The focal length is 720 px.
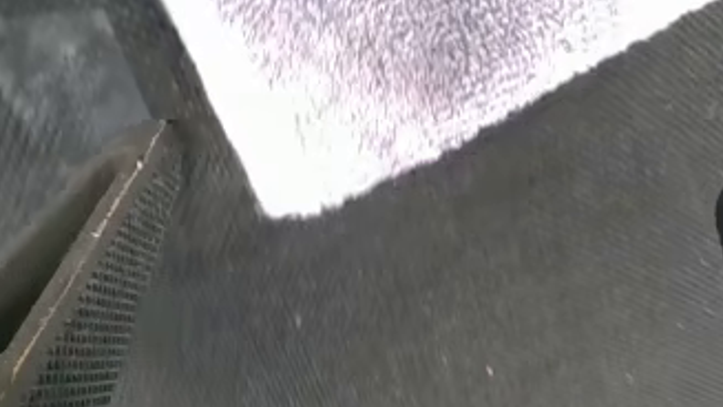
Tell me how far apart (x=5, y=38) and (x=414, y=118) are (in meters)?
0.071

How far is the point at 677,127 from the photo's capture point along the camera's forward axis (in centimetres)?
16.7

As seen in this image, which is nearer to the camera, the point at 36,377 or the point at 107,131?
the point at 36,377

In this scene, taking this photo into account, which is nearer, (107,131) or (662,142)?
(107,131)

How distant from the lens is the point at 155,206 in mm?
114

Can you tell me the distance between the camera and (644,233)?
6.81 inches

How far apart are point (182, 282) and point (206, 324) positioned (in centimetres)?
1.0

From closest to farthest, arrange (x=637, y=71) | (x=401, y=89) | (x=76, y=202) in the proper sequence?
(x=76, y=202), (x=401, y=89), (x=637, y=71)

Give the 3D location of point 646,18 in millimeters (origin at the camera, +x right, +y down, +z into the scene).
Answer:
(61, -40, 153)

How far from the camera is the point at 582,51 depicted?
14.9cm

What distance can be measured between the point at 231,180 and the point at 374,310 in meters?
0.042

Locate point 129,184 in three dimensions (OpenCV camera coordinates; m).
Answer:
(-0.033, -0.003, 0.103)

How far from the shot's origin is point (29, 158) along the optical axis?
114 mm

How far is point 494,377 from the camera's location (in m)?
0.168

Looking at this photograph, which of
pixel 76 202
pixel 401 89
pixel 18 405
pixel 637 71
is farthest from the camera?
pixel 637 71

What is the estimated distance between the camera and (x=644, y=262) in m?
0.176

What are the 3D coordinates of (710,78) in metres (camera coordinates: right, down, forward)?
(0.082, -0.029, 0.166)

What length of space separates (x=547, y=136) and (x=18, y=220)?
10.4cm

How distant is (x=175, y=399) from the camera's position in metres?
0.137

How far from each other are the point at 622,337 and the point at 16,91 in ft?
0.487

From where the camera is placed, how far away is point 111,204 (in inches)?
3.93

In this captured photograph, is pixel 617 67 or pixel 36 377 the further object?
pixel 617 67

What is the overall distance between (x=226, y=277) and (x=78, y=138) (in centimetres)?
3.6
